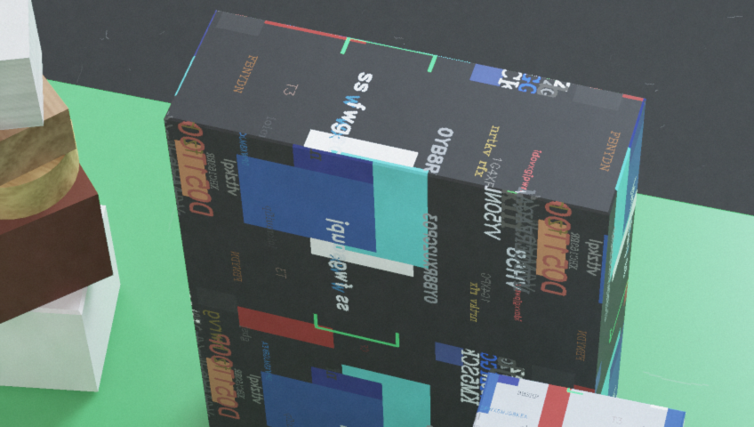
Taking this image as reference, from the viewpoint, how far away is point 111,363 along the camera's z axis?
1.036 m

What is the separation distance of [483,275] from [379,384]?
9.8 cm

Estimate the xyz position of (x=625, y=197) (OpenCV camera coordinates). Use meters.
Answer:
(0.091, -0.006, 0.841)

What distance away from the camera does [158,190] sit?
3.605 feet

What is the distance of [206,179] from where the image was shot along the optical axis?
856 mm

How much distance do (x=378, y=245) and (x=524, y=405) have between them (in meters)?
0.099

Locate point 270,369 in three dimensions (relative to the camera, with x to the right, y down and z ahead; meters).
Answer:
(-0.044, 0.064, 0.943)

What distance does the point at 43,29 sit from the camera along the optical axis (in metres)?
2.023

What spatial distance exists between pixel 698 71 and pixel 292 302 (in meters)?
1.125

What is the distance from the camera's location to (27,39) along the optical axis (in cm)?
88.7

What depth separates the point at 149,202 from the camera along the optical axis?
1.094 m

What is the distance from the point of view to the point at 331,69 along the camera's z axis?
2.783 ft

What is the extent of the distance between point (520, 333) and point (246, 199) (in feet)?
0.379

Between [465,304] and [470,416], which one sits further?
[470,416]

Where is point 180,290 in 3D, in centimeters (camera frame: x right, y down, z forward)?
(-9.1, 3.6, 106.1)

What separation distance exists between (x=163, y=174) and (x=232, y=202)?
0.248 metres

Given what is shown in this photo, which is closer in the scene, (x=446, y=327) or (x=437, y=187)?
(x=437, y=187)

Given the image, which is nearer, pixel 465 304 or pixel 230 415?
pixel 465 304

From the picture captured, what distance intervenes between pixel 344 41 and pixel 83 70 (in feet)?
3.809

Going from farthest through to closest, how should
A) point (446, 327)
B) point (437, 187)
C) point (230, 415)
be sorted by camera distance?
point (230, 415) → point (446, 327) → point (437, 187)

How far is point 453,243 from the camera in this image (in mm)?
841

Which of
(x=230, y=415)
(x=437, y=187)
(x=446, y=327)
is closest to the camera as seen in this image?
(x=437, y=187)

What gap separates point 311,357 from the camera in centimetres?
92.7
